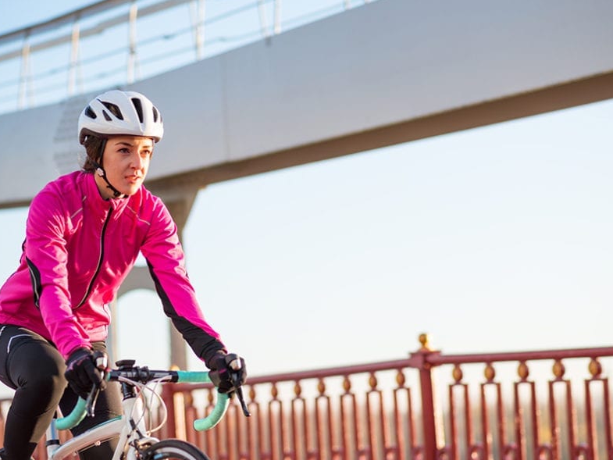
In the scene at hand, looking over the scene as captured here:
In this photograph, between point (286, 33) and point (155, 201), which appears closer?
point (155, 201)

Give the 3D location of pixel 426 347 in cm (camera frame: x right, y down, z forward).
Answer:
(81, 79, 670)

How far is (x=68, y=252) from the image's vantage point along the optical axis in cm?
371

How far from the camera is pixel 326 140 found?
11107 mm

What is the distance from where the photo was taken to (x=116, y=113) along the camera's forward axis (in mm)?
3548

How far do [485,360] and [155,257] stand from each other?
124 inches

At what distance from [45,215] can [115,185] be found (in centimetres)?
27

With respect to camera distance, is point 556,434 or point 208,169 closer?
point 556,434

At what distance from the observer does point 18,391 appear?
353 centimetres

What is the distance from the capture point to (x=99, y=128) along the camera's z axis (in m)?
3.55

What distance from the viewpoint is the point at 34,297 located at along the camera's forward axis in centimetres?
371

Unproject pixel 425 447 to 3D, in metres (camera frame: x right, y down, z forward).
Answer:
(0.80, 1.46, 6.68)

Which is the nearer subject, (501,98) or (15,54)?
(501,98)

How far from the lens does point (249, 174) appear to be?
12832 millimetres

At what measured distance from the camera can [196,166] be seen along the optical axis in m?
12.8

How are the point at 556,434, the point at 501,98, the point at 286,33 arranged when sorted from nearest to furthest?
the point at 556,434 → the point at 501,98 → the point at 286,33

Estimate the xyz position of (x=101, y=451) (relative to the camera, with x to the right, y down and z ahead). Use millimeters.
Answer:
(-760, 824, 3717)

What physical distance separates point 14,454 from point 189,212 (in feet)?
34.2

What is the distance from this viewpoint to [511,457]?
6176 millimetres

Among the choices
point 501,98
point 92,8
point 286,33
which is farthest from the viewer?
point 92,8

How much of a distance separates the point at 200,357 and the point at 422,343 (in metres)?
3.43

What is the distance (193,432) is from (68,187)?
18.1ft

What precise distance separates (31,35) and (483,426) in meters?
11.3
